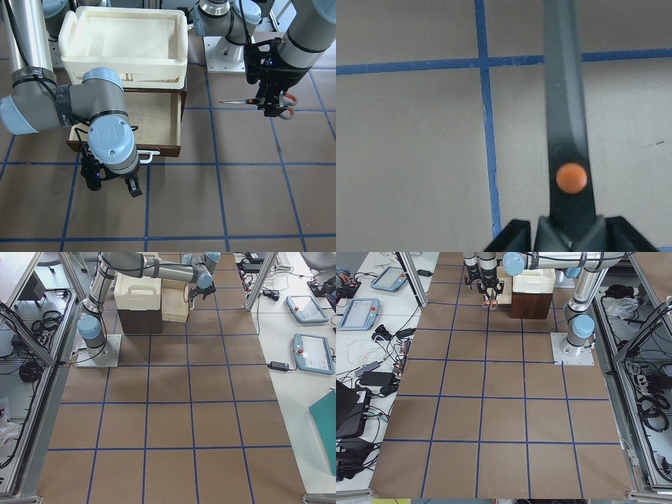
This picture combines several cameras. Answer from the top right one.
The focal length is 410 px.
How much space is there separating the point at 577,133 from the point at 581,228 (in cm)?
3.2

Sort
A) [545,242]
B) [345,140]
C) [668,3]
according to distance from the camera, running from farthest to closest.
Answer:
[345,140] → [668,3] → [545,242]

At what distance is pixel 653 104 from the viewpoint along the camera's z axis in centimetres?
44.7

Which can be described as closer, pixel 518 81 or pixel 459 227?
pixel 518 81

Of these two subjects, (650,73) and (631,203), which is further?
(631,203)

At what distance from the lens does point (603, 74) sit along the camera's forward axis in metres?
0.441

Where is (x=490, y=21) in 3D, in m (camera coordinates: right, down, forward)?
(-0.014, -0.111, 0.431)

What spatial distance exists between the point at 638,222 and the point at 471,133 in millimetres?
223

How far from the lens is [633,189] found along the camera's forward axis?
465 mm

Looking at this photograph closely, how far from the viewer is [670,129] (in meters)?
0.452

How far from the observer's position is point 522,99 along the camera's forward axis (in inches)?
17.56

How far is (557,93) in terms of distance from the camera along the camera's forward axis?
0.136 meters

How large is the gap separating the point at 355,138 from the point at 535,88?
0.203 meters

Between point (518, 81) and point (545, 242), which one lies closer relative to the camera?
point (545, 242)

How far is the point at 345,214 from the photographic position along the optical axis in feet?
1.550

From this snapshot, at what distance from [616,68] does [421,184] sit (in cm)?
25.2

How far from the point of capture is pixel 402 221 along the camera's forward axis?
474 mm

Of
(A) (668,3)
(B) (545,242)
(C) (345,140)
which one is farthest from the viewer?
(C) (345,140)

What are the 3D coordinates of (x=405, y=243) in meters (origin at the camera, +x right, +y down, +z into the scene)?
(-0.113, 0.135, 0.479)

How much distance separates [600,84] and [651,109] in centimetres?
6.6

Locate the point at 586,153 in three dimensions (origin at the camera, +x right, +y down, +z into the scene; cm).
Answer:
(2.7, 0.9, 13.4)

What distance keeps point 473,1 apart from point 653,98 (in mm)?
223

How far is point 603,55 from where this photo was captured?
437 millimetres
